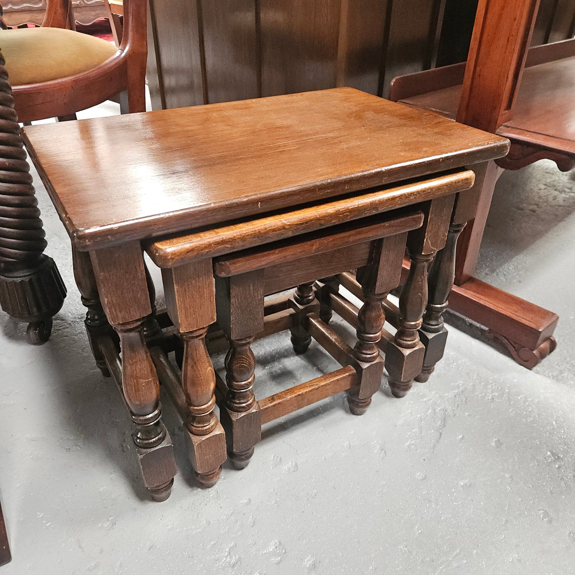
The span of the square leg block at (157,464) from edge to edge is 49 millimetres.
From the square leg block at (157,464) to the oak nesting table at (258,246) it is 301 millimetres.
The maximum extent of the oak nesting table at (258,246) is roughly 538 millimetres.
